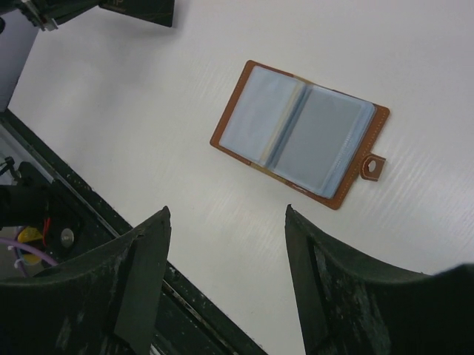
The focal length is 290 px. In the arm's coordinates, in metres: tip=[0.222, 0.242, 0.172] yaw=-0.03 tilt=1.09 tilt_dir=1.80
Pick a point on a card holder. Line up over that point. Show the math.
Card holder: at (308, 134)
Spot straight below the gripper: (303, 220)
Offset right in the image ≈ 0.013 m
Offset up in the image ≈ 0.080 m
Image right, in the arm's axes = (cos(yaw), sin(yaw)) = (cos(-0.03), sin(-0.03)) = (1.000, -0.030)
Image up, in the arm's axes = (-sin(yaw), cos(yaw)) = (0.030, 1.000)
Move = offset right * image right + offset up * image up = 0.013 * (1.000, -0.030) + 0.080 * (0.030, 1.000) = (0.015, 0.080) m
Goal = tip + move = (0.222, 0.242) + (0.015, 0.080) = (0.237, 0.322) m
Distance to move = sqrt(0.015^2 + 0.080^2) = 0.081 m
Lined up before moving (within 0.02 m)? 0.081 >= 0.02, so no
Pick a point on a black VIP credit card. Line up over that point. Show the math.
Black VIP credit card: at (157, 11)
Spot straight below the gripper: (303, 220)
Offset right in the image ≈ -0.166 m
Offset up in the image ≈ 0.268 m
Image right, in the arm's axes = (cos(yaw), sin(yaw)) = (cos(-0.03), sin(-0.03)) = (1.000, -0.030)
Image up, in the arm's axes = (-sin(yaw), cos(yaw)) = (0.030, 1.000)
Move = offset right * image right + offset up * image up = -0.166 * (1.000, -0.030) + 0.268 * (0.030, 1.000) = (-0.158, 0.273) m
Goal = tip + move = (0.222, 0.242) + (-0.158, 0.273) = (0.064, 0.515) m
Distance to move = sqrt((-0.158)^2 + 0.273^2) = 0.315 m
Lined up before moving (within 0.02 m)? 0.315 >= 0.02, so no
